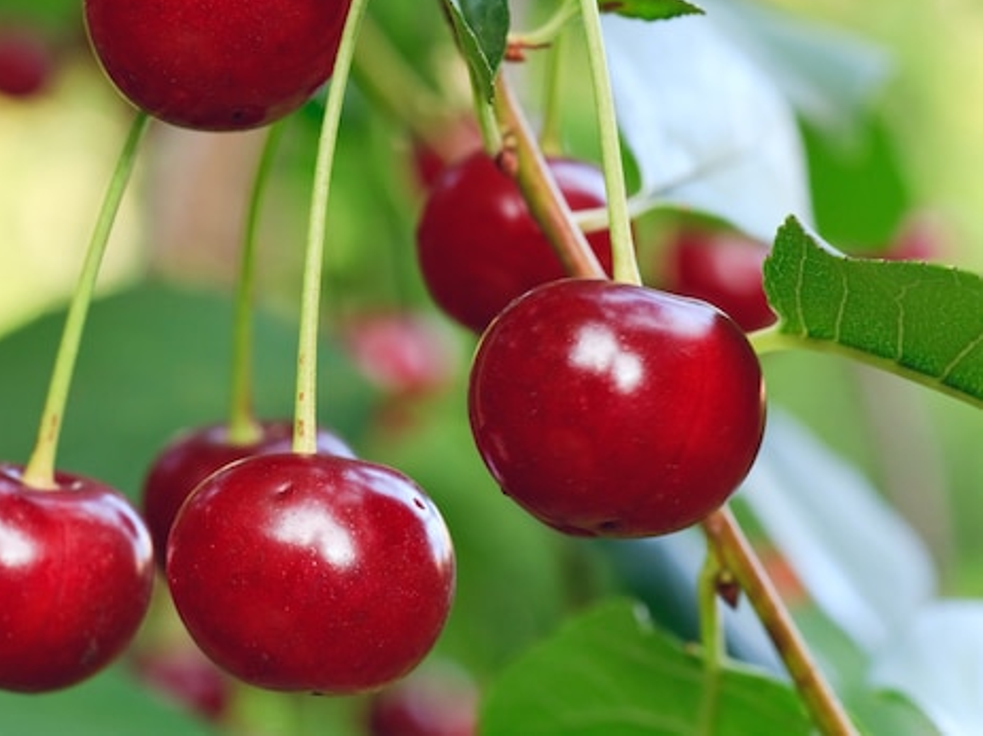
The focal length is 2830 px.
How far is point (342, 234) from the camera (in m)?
0.48
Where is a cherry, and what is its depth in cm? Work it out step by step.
Position in the image: (616, 408)
Edge pixels: (470, 382), (761, 431)
Size in pixels = √((761 − 470)² + (431 − 382)²) = 295 px
Actual size ≈ 2.1 cm
Distance = focal length × actual size ÷ size in pixels = 2830 × 2.1 ÷ 295 = 20.1 cm
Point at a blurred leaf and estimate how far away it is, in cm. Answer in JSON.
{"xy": [107, 404], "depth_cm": 35.2}
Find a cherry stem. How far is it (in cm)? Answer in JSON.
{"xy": [317, 206], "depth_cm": 20.4}
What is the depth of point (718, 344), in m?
0.20
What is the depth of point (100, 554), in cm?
21.8
